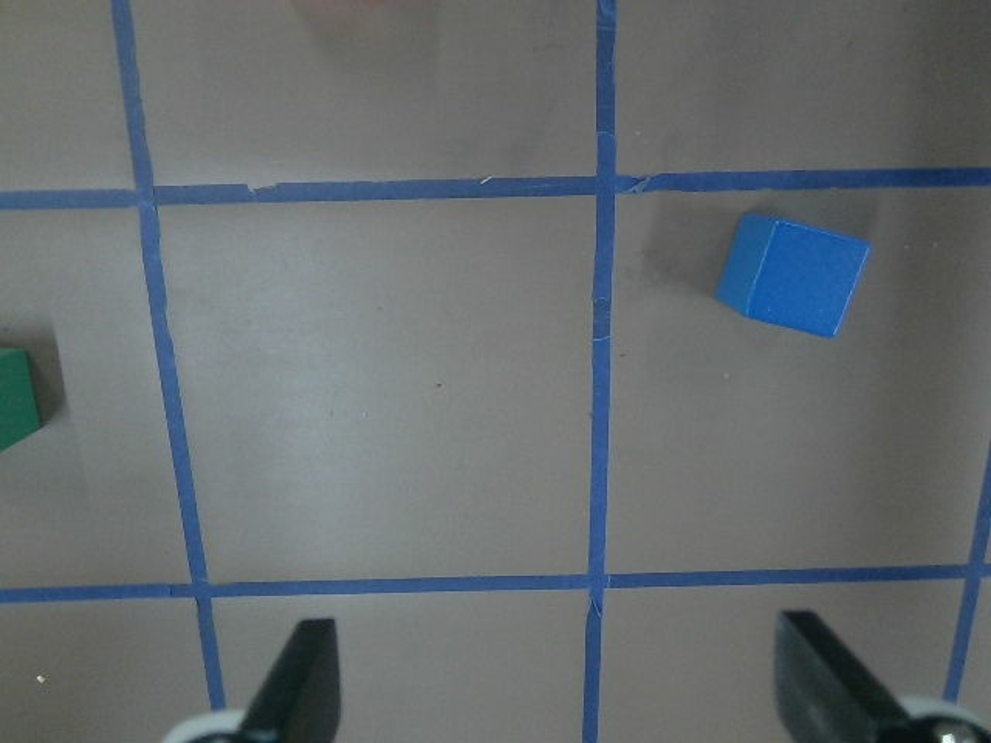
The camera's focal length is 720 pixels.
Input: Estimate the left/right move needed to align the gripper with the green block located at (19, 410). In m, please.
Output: 0.278 m to the left
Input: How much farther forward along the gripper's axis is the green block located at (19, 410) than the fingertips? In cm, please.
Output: 23.8 cm
